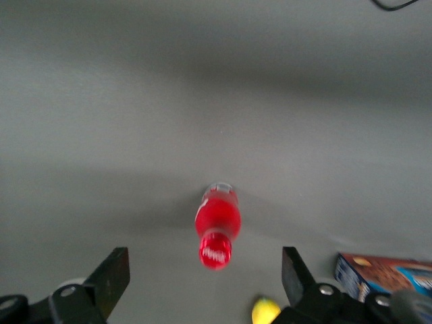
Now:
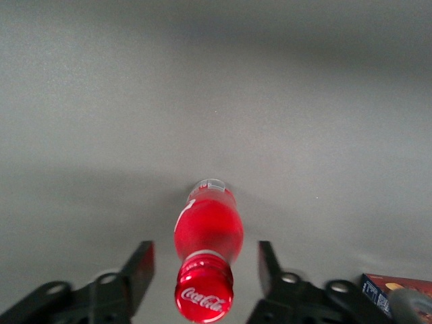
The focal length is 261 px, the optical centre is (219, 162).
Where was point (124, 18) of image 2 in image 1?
[151, 65]
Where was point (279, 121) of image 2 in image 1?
[270, 137]
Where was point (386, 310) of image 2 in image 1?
[351, 277]
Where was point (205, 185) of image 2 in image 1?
[215, 188]
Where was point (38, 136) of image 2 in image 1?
[91, 154]
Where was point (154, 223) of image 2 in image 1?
[178, 216]
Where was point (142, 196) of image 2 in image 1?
[168, 196]
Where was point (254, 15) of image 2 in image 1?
[249, 58]
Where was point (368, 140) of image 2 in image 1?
[340, 150]
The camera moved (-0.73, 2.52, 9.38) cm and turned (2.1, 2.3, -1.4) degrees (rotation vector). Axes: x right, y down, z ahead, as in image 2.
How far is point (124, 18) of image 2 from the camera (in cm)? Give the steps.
In image 1: (151, 65)
Lens distortion: small
With the camera's turn undone = (151, 65) rotated by (-2.1, -2.3, 1.4) degrees = (143, 73)
Parallax in y = 73 - 18 = 55 px
Pixels from centre = 73 - 162 = -89 px
Depth = (focal length * move down - pixels from centre * move ahead) / parallax = (261 * 2.52 - (-89) * 9.38) / 55 = (657.72 - (-834.82)) / 55 = 1492.54 / 55 = 27.1 cm
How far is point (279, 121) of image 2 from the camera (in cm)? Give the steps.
In image 1: (270, 137)
Lens distortion: small
With the camera's turn undone = (270, 137) rotated by (-2.1, -2.3, 1.4) degrees = (260, 148)
Parallax in y = 148 - 121 = 27 px
Pixels from centre = 148 - 162 = -14 px
Depth = (focal length * move down - pixels from centre * move ahead) / parallax = (261 * 2.52 - (-14) * 9.38) / 27 = (657.72 - (-131.32)) / 27 = 789.04 / 27 = 29.2 cm
